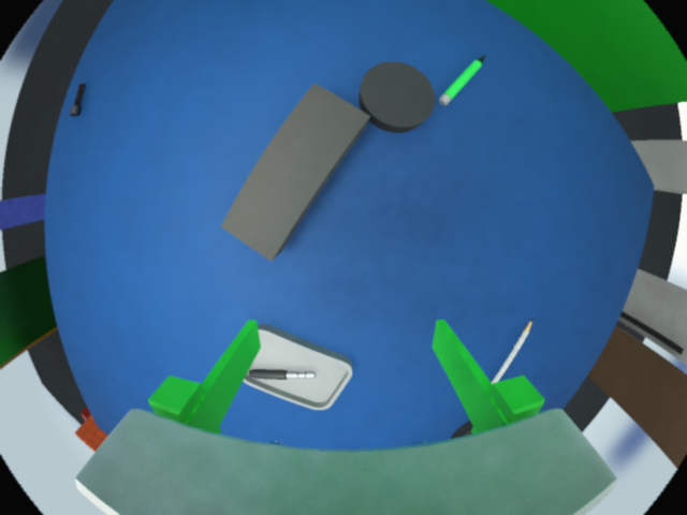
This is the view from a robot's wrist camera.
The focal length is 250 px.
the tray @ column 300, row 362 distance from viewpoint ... 22.9 centimeters.
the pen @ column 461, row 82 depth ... 16.0 centimeters.
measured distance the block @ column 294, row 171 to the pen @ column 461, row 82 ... 16.6 centimeters.
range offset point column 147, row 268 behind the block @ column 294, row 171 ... 5.0 centimeters.
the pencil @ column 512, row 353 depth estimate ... 23.2 centimeters.
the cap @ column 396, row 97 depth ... 15.7 centimeters.
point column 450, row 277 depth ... 21.2 centimeters.
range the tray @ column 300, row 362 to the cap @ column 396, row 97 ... 25.2 centimeters.
